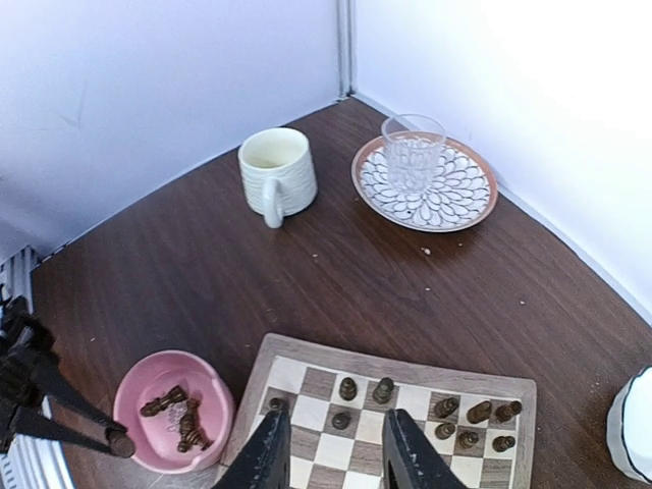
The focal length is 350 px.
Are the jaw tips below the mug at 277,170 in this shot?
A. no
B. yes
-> B.
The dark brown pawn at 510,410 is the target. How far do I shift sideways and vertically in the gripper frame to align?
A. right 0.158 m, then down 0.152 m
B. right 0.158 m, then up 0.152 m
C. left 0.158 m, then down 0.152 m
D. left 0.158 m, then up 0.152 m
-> A.
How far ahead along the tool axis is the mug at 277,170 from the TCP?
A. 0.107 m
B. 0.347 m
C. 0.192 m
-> B.
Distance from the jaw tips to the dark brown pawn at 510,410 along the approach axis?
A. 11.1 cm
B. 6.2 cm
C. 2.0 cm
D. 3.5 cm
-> A.
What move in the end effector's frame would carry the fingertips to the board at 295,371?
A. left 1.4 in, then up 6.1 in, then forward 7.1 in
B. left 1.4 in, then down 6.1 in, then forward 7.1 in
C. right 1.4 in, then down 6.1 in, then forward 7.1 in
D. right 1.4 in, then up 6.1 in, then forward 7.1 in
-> B.
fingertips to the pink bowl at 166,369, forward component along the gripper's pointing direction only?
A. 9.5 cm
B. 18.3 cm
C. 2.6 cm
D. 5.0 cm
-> B.
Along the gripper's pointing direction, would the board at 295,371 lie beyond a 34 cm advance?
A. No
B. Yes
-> A.
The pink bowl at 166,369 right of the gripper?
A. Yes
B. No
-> B.
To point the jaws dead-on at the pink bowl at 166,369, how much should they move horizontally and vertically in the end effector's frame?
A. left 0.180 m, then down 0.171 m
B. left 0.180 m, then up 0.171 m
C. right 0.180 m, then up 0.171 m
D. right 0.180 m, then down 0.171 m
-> A.
